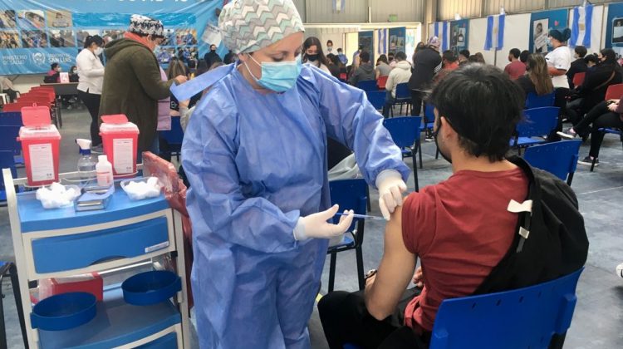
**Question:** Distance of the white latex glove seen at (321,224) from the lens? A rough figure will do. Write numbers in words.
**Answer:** Two hundred two centimetres.

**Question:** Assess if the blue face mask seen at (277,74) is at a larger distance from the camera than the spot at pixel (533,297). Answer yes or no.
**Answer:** Yes.

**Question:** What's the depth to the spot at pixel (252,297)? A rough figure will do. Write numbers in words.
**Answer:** Two hundred nineteen centimetres.

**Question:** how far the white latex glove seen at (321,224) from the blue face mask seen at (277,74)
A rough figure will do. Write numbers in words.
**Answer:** Forty-eight centimetres.

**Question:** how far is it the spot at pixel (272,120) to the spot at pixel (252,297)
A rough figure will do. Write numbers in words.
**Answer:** Fifty-two centimetres.

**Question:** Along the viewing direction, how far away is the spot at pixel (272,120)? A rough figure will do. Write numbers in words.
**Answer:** Two hundred twenty centimetres.

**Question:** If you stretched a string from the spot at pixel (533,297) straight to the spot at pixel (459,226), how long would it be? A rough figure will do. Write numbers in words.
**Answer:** Twenty-five centimetres.

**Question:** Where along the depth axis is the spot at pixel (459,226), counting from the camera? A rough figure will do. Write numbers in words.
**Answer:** One hundred ninety-four centimetres.

